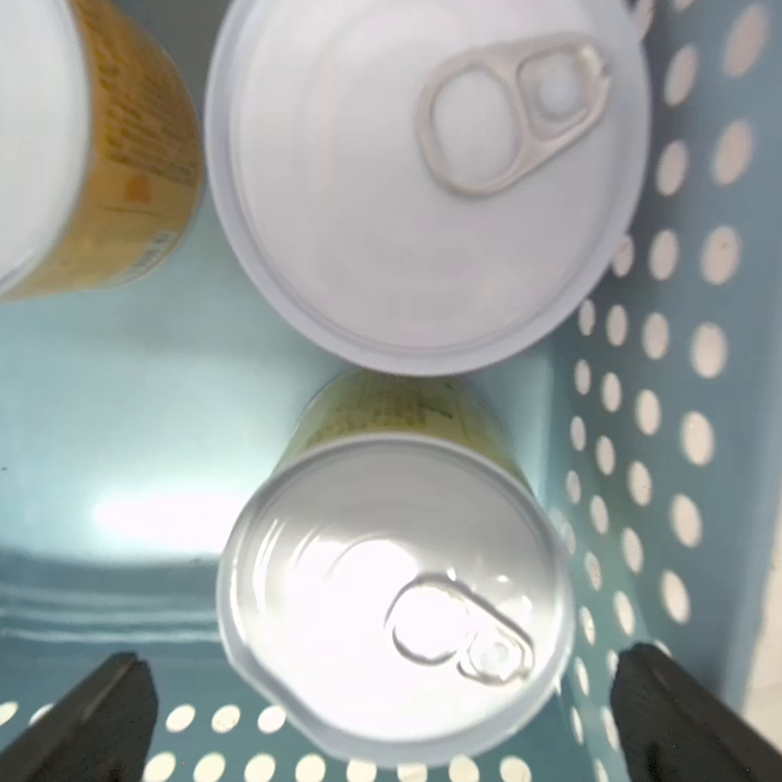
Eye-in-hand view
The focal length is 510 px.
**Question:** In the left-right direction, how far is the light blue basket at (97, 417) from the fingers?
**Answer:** Maybe 9.2 cm left.

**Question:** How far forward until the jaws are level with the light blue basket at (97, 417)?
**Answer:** About 8.0 cm, forward only.

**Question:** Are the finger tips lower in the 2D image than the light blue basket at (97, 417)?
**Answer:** Yes.

